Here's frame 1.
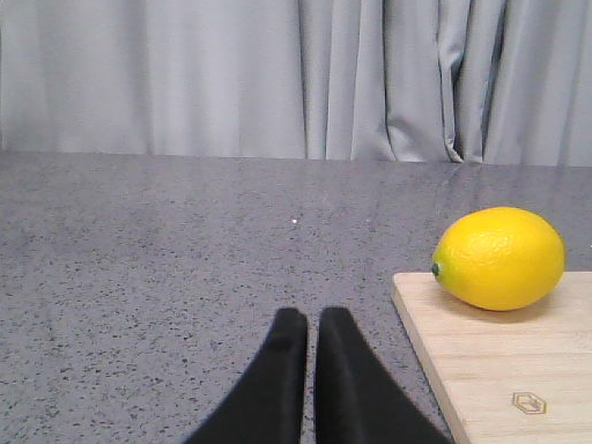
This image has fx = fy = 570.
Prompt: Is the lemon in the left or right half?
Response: Right.

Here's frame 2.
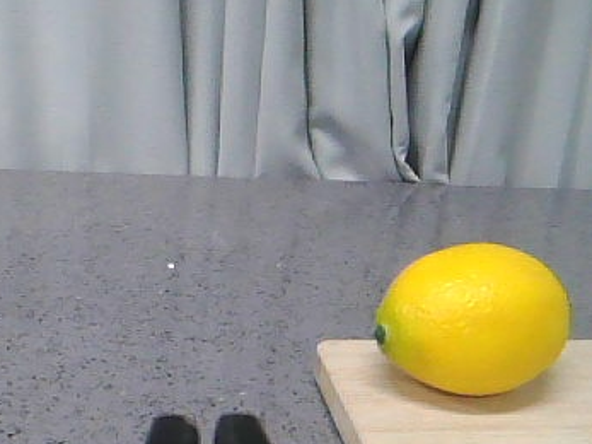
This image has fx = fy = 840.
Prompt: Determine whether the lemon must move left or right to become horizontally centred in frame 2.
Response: Left.

